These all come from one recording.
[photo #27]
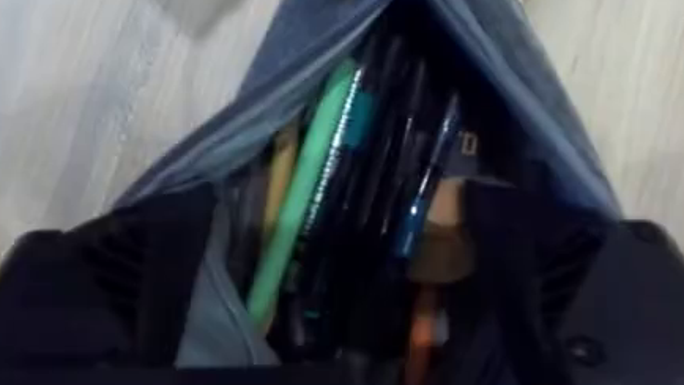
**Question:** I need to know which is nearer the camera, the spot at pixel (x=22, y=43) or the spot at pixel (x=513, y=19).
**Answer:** the spot at pixel (x=513, y=19)

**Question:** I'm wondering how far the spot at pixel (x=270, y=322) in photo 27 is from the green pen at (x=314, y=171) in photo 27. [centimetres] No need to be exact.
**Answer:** 6 cm

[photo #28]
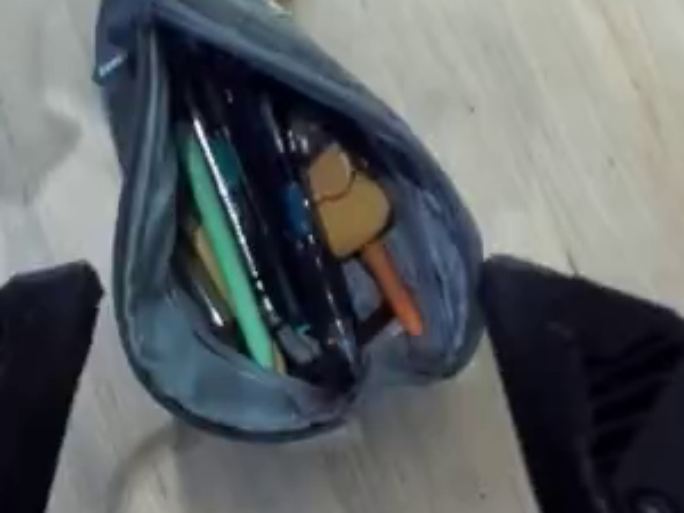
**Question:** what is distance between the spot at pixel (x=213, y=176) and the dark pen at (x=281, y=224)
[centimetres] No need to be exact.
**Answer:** 4 cm

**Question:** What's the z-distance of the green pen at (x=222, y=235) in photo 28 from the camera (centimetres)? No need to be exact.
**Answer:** 36 cm

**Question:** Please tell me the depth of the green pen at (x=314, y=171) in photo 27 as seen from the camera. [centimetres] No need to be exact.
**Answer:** 23 cm

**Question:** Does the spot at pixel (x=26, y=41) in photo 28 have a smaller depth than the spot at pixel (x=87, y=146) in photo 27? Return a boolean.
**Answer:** false

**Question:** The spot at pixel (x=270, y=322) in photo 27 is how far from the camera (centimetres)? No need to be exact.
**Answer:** 24 cm

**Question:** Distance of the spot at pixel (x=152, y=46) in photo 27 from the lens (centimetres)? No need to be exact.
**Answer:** 26 cm

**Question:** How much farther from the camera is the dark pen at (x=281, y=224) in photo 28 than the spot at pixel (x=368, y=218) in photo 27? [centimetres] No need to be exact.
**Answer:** 13 cm

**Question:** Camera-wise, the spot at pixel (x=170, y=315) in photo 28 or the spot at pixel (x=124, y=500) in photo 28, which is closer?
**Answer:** the spot at pixel (x=170, y=315) in photo 28

